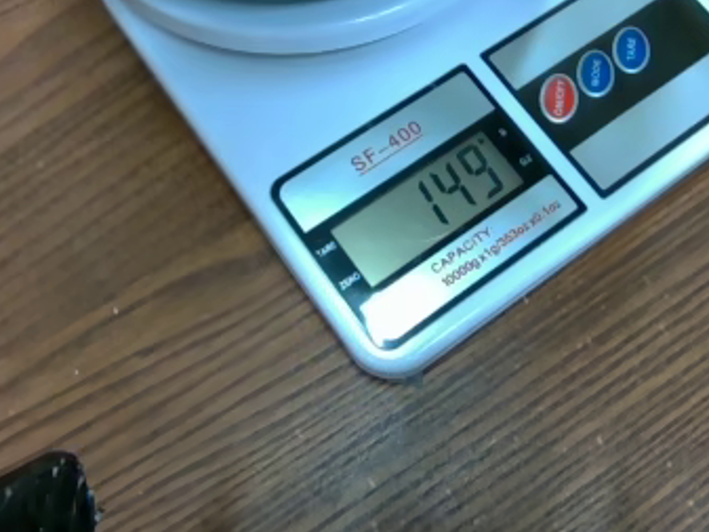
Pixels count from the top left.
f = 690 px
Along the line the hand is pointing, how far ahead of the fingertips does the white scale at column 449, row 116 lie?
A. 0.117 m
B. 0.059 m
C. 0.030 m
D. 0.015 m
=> A
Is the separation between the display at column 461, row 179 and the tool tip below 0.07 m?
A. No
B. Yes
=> A
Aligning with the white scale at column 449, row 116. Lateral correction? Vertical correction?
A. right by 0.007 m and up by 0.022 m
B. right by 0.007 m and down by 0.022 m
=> A
